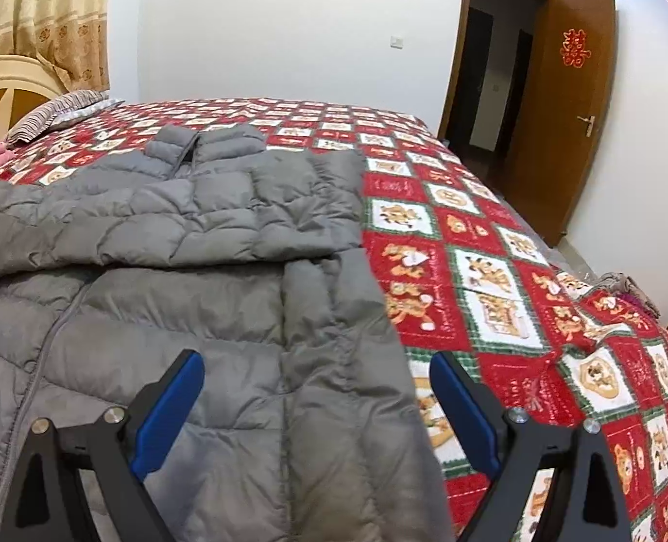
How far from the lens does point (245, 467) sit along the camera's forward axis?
0.116 m

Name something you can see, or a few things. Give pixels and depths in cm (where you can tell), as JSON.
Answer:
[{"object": "bed", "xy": [492, 251], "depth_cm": 33.5}, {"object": "brown door", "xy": [560, 101]}]

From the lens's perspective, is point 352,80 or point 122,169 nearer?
point 122,169

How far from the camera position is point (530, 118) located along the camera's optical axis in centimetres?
181.3

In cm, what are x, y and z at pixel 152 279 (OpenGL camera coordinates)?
(-13.1, -0.6, -18.8)

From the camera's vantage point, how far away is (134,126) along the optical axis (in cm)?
67.9

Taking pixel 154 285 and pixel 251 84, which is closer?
pixel 154 285

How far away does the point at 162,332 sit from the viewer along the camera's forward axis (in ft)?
0.529

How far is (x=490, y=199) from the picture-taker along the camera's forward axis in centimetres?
48.7

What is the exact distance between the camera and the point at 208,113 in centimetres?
80.0

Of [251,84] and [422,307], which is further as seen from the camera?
[251,84]

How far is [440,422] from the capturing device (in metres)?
0.160

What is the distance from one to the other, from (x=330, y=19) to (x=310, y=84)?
0.517m

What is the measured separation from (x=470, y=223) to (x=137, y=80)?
2.565m

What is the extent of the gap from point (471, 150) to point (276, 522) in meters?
4.134

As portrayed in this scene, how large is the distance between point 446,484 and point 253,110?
104.4 cm

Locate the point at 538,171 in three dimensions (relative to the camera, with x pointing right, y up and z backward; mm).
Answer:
(1581, 756, -1808)

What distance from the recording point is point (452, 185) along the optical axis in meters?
0.487
